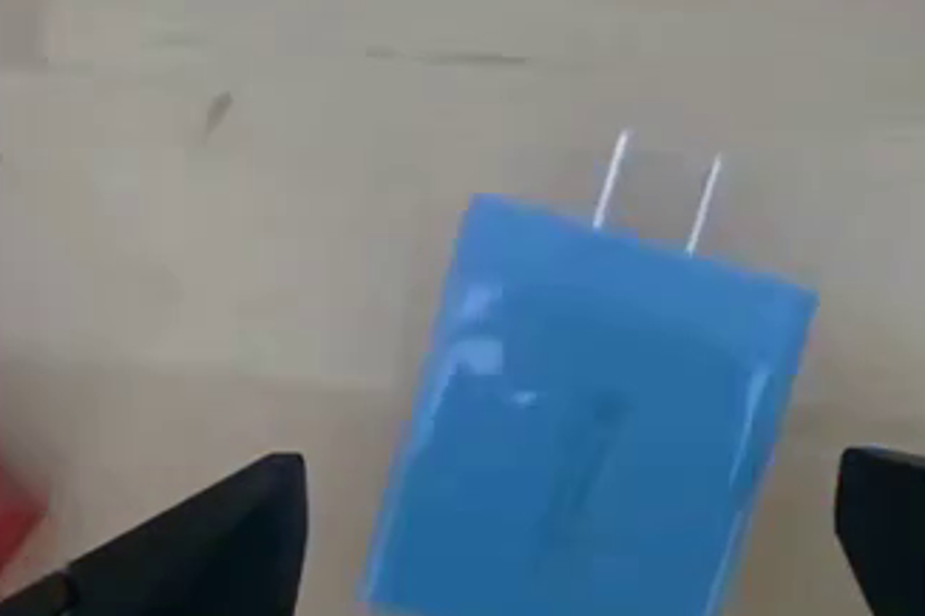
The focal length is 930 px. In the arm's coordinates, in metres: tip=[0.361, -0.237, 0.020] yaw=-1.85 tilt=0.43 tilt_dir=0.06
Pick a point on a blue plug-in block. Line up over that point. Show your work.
Blue plug-in block: pixel (588, 489)
Going straight down, the gripper lands at: (586, 492)
Offset right in the image ≈ 0.000 m
Offset up in the image ≈ 0.000 m
Image right, in the arm's axes = (cos(yaw), sin(yaw)) = (cos(-1.85), sin(-1.85)) = (-0.276, -0.961)
Image up, in the arm's axes = (-sin(yaw), cos(yaw)) = (0.961, -0.276)
Move = offset right × image right + offset up × image up = 0.000 × (-0.276, -0.961) + 0.000 × (0.961, -0.276) = (0.000, 0.000) m
Target = tip + move = (0.361, -0.237) + (0.000, 0.000) = (0.361, -0.237) m
Length of the move = √(0.000² + 0.000²) = 0.000 m
Lined up to begin with (within 0.02 m)? 0.000 < 0.02, so yes
